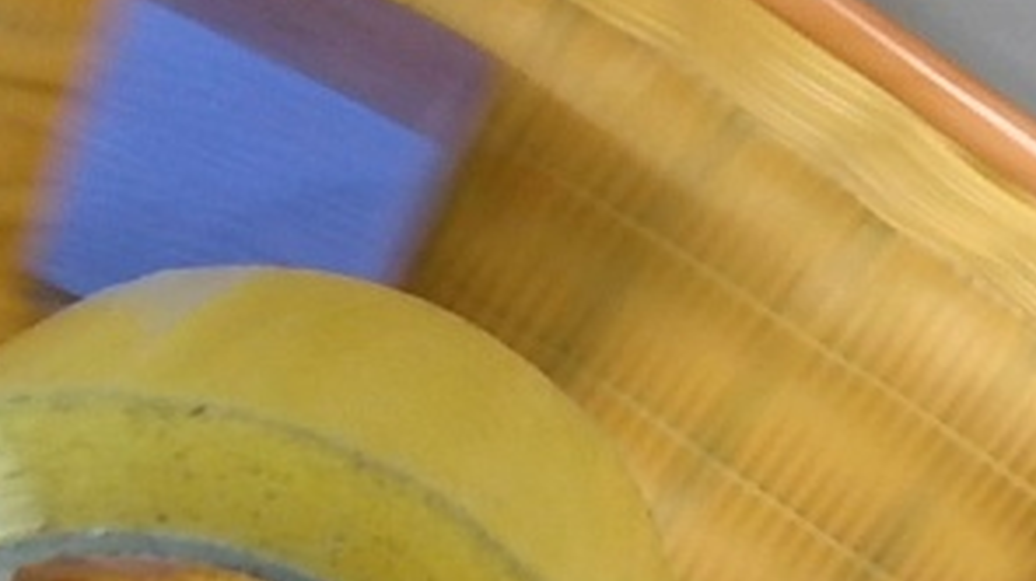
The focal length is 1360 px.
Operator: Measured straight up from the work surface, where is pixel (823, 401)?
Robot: ~0 millimetres
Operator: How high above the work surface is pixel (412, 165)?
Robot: ~71 millimetres
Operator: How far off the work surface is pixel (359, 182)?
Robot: ~71 millimetres
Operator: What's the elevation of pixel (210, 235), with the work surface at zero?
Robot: ~70 millimetres
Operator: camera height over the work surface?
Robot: ~302 millimetres
